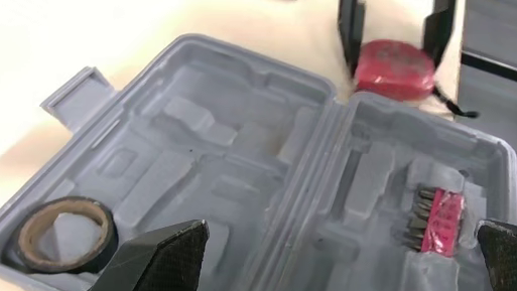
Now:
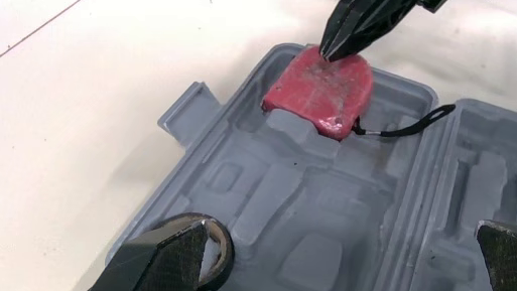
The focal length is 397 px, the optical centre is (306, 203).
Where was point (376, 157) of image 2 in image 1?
[273, 145]
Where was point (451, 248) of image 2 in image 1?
[338, 231]
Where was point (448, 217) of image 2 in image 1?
[336, 202]
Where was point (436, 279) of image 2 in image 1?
[318, 259]
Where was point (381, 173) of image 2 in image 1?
[274, 160]
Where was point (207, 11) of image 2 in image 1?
out of view
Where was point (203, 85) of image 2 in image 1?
[95, 69]
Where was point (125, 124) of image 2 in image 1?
[16, 108]
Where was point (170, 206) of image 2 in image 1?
[52, 190]
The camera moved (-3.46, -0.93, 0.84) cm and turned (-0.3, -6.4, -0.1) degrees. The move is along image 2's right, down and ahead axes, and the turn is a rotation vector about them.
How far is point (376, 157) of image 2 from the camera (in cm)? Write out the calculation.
Same point in image 1: (273, 145)
Lens distortion: small
With the camera's turn undone = (273, 145) rotated by (0.3, 6.4, 0.1) degrees = (318, 143)
Shift in x = 318 − 376 = -58 px
Pixels from centre = 318 − 306 = 12 px
Depth = (focal length × move right − pixels from centre × move ahead) ÷ shift = (397 × (-3.46) − 12 × 0.84) ÷ (-58) = (-1373.62 − 10.08) ÷ (-58) = -1383.7 ÷ (-58) = 23.9 cm
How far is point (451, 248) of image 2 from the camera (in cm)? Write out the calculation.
Same point in image 1: (338, 231)
Lens distortion: small
With the camera's turn undone = (338, 231) rotated by (0.3, 6.4, 0.1) degrees = (383, 229)
Shift in x = 383 − 451 = -68 px
Pixels from centre = 383 − 306 = 77 px
Depth = (focal length × move right − pixels from centre × move ahead) ÷ shift = (397 × (-3.46) − 77 × 0.84) ÷ (-68) = (-1373.62 − 64.68) ÷ (-68) = -1438.3 ÷ (-68) = 21.2 cm
